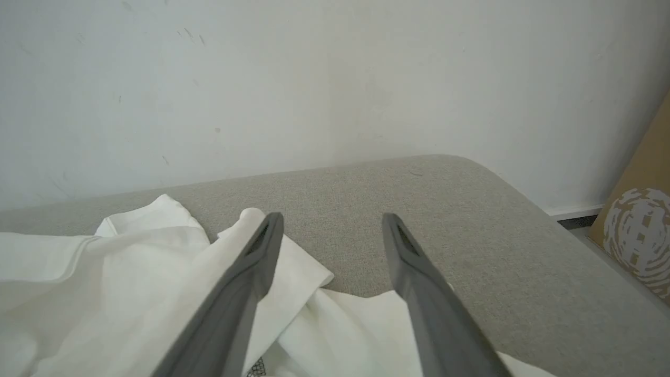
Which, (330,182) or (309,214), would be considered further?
(330,182)

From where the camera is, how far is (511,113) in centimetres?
51.3

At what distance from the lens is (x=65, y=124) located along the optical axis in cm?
45.8

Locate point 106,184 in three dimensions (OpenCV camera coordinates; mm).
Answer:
(-480, -9, 531)

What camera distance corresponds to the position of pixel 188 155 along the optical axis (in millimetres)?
511

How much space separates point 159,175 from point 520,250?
614mm

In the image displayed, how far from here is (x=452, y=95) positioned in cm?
48.5

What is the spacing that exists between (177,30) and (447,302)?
50.8 cm

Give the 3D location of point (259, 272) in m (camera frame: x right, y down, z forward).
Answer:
(-0.024, 0.026, 0.081)

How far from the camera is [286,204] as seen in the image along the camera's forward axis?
1.032ft

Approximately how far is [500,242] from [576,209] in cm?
64.6

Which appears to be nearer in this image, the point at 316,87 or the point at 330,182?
the point at 330,182

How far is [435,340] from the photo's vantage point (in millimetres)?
63

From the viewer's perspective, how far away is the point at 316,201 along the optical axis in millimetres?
317

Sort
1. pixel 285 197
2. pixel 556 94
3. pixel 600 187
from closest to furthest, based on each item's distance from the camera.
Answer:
1. pixel 285 197
2. pixel 556 94
3. pixel 600 187

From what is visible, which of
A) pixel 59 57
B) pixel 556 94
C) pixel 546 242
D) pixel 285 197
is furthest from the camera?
pixel 556 94

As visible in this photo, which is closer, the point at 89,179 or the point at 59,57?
the point at 59,57

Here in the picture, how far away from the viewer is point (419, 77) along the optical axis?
46.2cm

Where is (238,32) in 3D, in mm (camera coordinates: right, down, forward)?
(-152, -245, 403)

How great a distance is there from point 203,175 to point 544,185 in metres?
0.785

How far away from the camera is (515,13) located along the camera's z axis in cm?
41.6

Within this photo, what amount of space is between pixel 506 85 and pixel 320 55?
349 mm

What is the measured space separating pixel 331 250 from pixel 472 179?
0.229 meters
